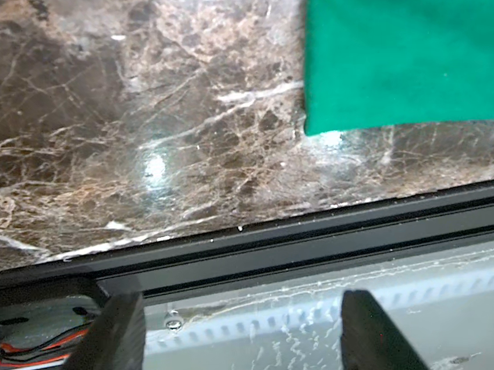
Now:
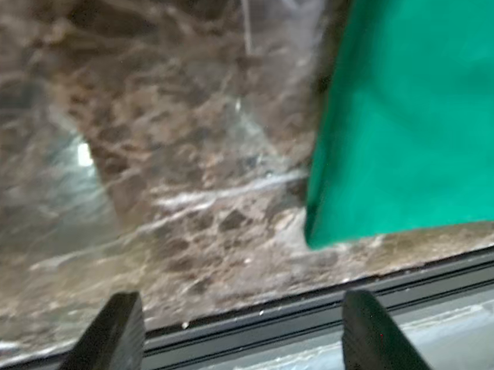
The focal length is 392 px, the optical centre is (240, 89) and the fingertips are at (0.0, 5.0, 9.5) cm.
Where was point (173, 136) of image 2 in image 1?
[225, 43]
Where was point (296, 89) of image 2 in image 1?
[298, 11]
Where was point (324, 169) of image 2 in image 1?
[307, 63]
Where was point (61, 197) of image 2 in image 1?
[160, 88]
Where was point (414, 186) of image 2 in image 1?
[372, 81]
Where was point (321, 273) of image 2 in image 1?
[345, 188]
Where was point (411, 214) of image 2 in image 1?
[377, 109]
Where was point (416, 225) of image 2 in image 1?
[387, 122]
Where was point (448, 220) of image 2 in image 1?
[410, 117]
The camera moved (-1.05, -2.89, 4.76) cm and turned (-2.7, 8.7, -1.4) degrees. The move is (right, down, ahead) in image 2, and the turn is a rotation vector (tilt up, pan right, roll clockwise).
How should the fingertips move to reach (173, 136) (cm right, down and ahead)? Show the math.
Match in image 1: (225, 43)
Lens distortion: small
With the camera's turn undone = (225, 43) rotated by (2.7, -8.7, 1.4) degrees = (166, 22)
Disparity in y = 22 - 136 = -114 px
Pixels from centre = 22 - 89 = -67 px
Depth = (focal length * move down - pixels from centre * move ahead) / disparity = (392 * (-2.89) - (-67) * 4.76) / (-114) = (-1132.88 - (-318.92)) / (-114) = -813.96 / (-114) = 7.1 cm
Right of the camera = (x - centre x) * depth / focal length = (173 - 240) * 7.1 / 392 = -1.2 cm
Down from the camera = (y - centre y) * depth / focal length = (136 - 89) * 7.1 / 392 = 0.9 cm
Offset = (right, down, depth) - fingertips = (-1.2, 0.9, 7.1) - (0.0, 5.0, 9.5) = (-1.2, -4.1, -2.4) cm
Would closing now pinch that exact spot? no
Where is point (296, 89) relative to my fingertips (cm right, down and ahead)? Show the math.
Match in image 1: (298, 11)
Lens distortion: small
With the camera's turn undone = (298, 11) rotated by (2.7, -8.7, 1.4) degrees = (240, -7)
Disparity in y = -7 - 89 = -96 px
Pixels from centre = -7 - 89 = -96 px
Depth = (focal length * move down - pixels from centre * move ahead) / disparity = (392 * (-2.89) - (-96) * 4.76) / (-96) = (-1132.88 - (-456.96)) / (-96) = -675.92 / (-96) = 7.0 cm
Right of the camera = (x - centre x) * depth / focal length = (296 - 240) * 7.0 / 392 = 1.0 cm
Down from the camera = (y - centre y) * depth / focal length = (89 - 89) * 7.0 / 392 = 0.0 cm
Offset = (right, down, depth) - fingertips = (1.0, 0.0, 7.0) - (0.0, 5.0, 9.5) = (1.0, -5.0, -2.5) cm
Would closing now pinch that exact spot? no
